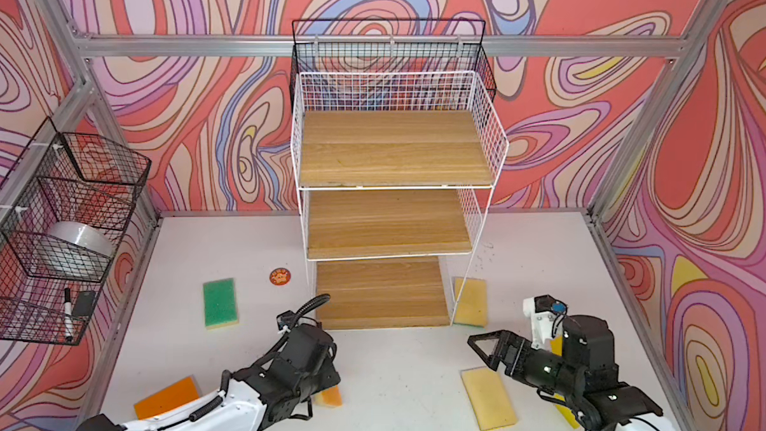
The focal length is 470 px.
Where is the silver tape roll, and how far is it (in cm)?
(77, 241), 74.0 cm
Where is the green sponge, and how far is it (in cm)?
(219, 295), 104.8 cm
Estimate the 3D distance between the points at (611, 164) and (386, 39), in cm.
68.3
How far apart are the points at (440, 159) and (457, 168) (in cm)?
3.1
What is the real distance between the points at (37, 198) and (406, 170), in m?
0.614
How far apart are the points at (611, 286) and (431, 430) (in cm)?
57.8
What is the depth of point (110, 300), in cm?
107.0
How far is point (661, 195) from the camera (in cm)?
105.0
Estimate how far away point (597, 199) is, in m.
1.254
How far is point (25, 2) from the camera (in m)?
0.806
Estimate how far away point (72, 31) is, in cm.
87.7
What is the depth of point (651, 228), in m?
1.068
